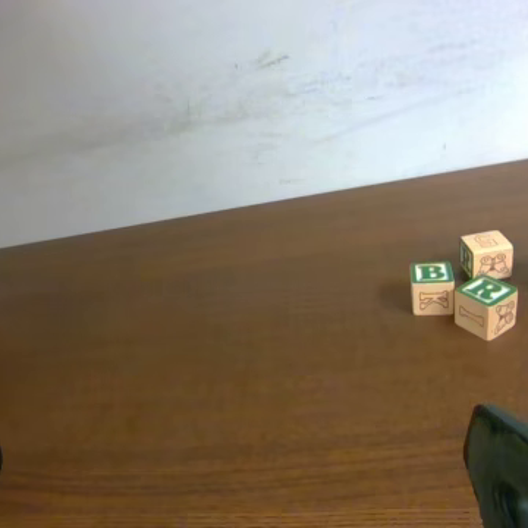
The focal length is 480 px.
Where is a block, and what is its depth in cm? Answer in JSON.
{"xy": [487, 295], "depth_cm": 33.2}
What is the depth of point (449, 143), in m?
0.57
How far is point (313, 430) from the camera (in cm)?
30.6
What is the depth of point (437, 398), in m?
0.31
